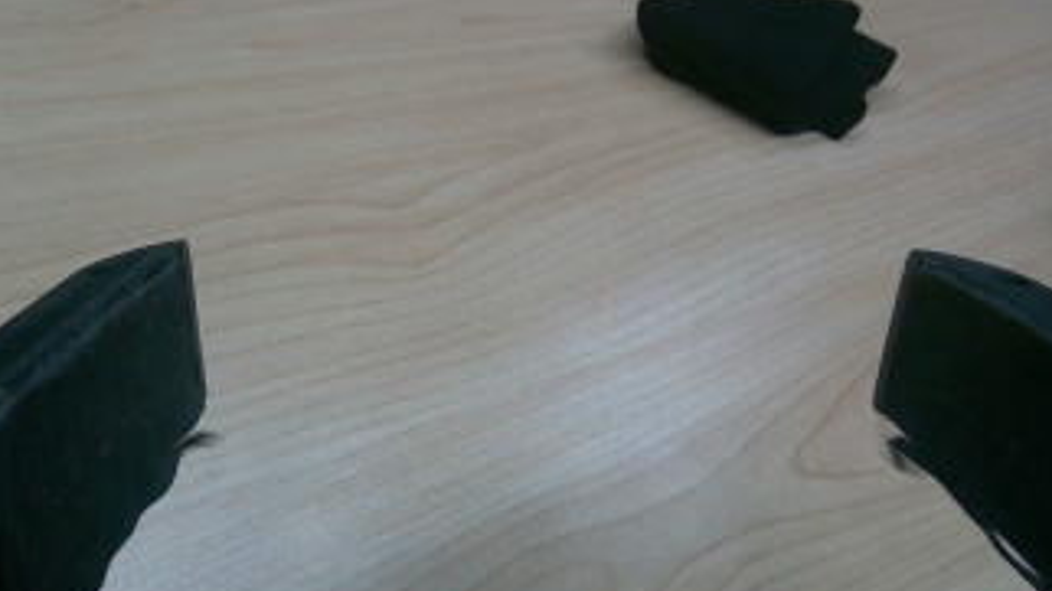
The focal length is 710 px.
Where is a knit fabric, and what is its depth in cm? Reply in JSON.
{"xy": [756, 44], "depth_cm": 26.3}
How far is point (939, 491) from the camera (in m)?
0.162
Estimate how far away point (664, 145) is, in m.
0.255
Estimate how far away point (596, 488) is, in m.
0.155
